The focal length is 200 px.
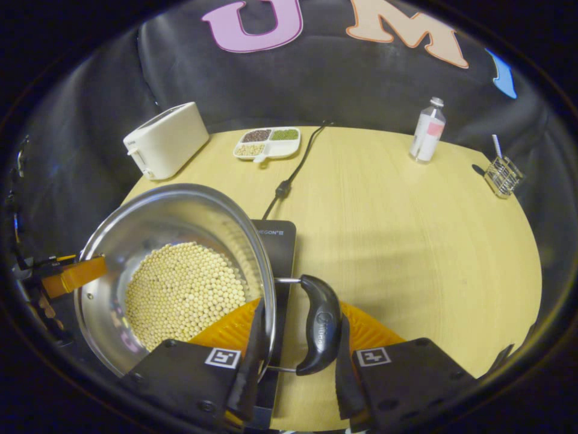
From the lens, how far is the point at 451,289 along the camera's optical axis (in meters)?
0.191

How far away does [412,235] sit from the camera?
261 millimetres

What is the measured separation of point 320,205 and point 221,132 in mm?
497

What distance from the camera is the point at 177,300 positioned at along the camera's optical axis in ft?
0.587

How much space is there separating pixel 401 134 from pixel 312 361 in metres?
0.641

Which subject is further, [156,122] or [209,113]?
[209,113]

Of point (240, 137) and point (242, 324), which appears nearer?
point (242, 324)

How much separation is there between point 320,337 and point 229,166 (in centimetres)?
41.1

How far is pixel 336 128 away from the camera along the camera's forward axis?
0.508 meters

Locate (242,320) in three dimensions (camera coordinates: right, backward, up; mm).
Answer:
(-29, -102, -73)

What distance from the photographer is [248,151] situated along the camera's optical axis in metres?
0.417

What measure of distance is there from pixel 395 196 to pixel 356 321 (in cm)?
29.4

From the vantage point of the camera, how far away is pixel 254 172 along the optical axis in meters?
0.388

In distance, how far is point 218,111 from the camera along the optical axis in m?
0.511

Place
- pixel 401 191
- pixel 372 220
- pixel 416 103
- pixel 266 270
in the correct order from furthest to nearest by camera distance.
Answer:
pixel 416 103
pixel 401 191
pixel 372 220
pixel 266 270

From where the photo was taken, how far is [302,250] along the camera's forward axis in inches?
10.52

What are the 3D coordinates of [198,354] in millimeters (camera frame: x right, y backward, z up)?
(-40, -56, -66)

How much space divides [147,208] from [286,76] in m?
0.498

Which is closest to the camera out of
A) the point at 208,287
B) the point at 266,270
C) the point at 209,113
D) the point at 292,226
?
the point at 266,270

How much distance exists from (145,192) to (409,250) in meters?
0.376

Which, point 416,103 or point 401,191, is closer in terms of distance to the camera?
point 401,191

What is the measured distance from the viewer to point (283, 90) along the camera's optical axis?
441 mm

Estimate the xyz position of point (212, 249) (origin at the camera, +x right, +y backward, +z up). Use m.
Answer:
(-0.092, -0.216, -0.043)
